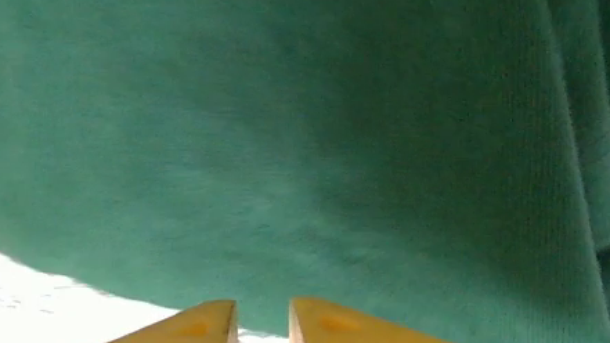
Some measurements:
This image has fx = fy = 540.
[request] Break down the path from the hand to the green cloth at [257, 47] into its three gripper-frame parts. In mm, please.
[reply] left by 1 / up by 36 / forward by 43
